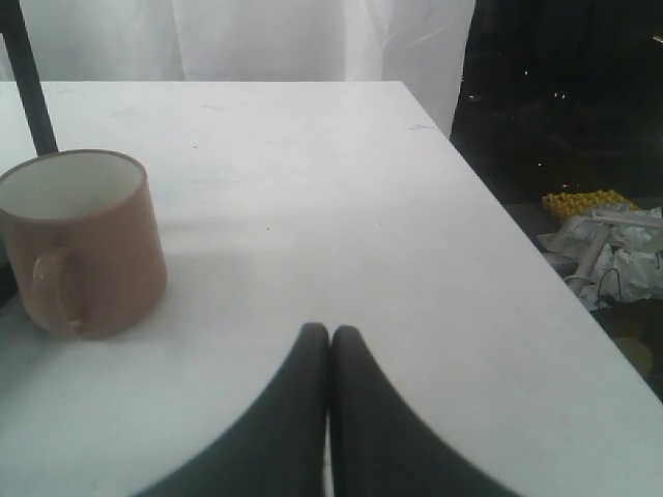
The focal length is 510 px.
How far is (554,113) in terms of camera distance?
2.370 meters

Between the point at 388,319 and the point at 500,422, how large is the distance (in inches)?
3.85

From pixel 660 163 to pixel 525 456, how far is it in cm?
230.3

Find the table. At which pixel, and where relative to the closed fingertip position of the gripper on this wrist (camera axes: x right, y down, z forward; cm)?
(341, 186), offset (1.2, -7.3, 38.9)

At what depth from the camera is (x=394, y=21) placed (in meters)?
0.839

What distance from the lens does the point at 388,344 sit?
34.1 cm

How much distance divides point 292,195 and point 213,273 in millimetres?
132

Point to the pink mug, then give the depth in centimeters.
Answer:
(85, 241), 28.5 centimeters

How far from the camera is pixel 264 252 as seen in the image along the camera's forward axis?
1.365 feet

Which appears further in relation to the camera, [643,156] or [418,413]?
[643,156]

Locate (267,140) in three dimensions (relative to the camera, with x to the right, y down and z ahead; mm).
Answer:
(-72, -101, 588)

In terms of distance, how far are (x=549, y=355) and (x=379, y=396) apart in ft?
0.968

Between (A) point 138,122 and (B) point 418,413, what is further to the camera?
(A) point 138,122

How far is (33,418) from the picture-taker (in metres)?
0.283

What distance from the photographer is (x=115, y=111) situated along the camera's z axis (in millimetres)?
630

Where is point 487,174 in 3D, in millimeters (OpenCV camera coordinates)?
(672, -227, 2190)

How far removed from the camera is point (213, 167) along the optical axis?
1.733 feet

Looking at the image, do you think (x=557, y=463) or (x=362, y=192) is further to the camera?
(x=362, y=192)

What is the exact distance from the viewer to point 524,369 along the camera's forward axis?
0.331 m
